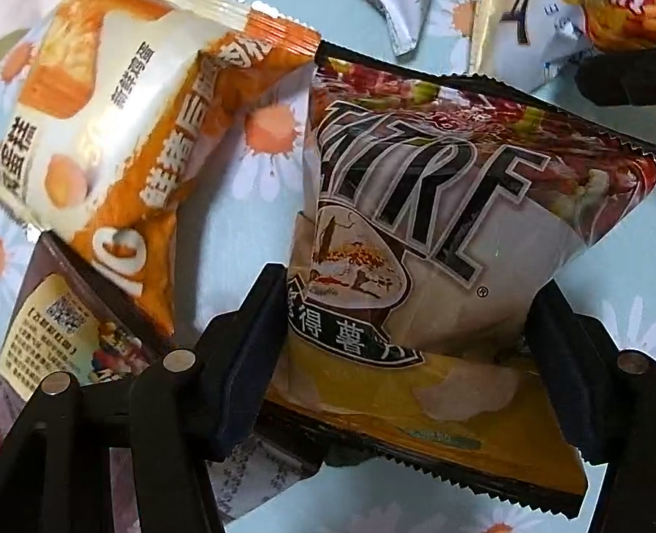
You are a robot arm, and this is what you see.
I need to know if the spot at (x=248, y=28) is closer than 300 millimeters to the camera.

Yes

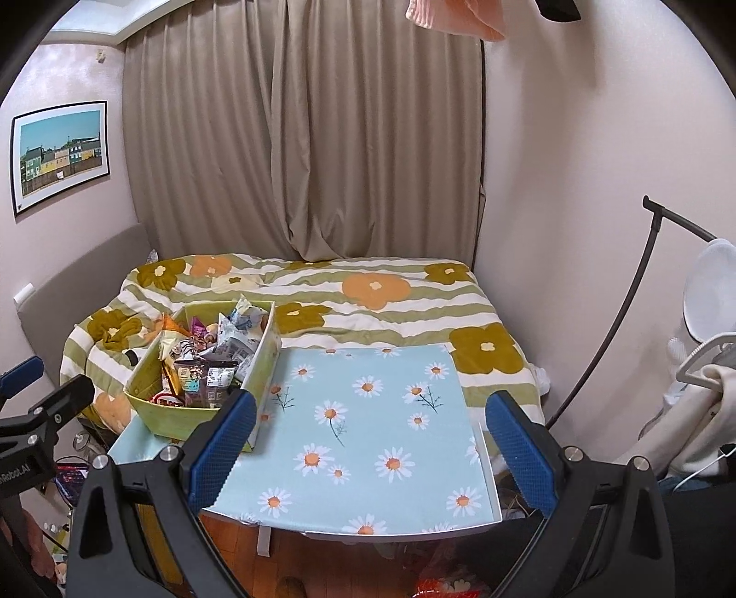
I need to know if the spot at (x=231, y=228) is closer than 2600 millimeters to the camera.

Yes

